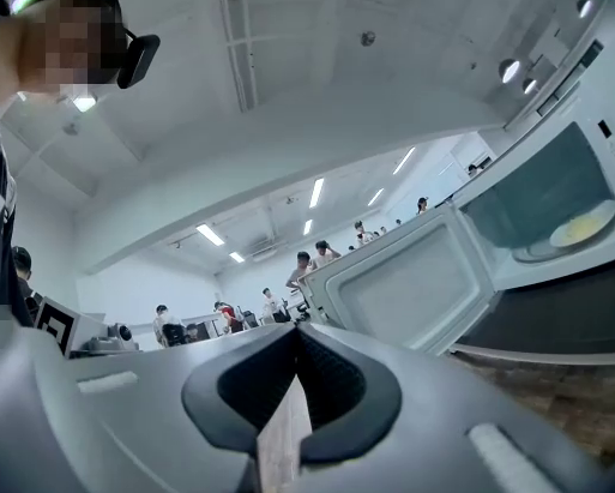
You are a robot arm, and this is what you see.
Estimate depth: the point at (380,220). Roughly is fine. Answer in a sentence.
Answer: The estimated depth of the point at (380,220) from the camera is 5.3 m.
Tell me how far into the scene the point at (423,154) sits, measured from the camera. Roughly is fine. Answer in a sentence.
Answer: The camera's distance to the point at (423,154) comes out to 4.3 m.
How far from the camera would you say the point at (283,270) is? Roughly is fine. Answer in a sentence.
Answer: The point at (283,270) is at a depth of 5.1 m.
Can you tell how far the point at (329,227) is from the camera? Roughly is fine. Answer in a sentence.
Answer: The point at (329,227) lies at roughly 5.3 m from the camera.
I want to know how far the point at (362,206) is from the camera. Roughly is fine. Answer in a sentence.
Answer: The distance from the camera to the point at (362,206) is 5.2 m.
